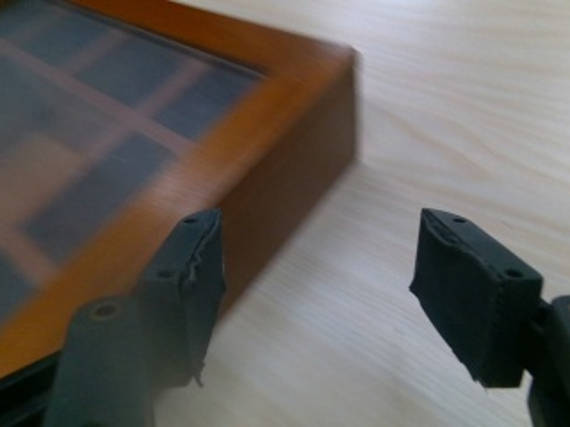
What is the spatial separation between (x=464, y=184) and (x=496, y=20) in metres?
0.13

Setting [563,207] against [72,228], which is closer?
[72,228]

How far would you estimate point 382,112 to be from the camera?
217mm

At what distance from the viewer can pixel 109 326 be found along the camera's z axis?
0.198ft

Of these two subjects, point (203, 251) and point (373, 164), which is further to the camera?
point (373, 164)

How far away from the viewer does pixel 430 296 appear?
0.09 metres

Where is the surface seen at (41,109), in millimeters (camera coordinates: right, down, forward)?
(-119, -51, 189)

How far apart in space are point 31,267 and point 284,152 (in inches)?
3.98

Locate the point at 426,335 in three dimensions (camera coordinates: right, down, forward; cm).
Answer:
(5.5, 4.7, 14.9)

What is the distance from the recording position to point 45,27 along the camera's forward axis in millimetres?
234

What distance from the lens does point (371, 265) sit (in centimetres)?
16.9

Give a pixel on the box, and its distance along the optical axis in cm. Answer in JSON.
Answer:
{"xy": [179, 145], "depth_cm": 15.9}

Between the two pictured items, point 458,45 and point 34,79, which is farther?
point 458,45

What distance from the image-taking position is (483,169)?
185mm

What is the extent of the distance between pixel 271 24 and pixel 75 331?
277 millimetres

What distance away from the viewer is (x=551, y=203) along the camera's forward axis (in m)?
0.17

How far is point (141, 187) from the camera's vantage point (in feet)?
0.49

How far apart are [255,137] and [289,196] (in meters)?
0.03
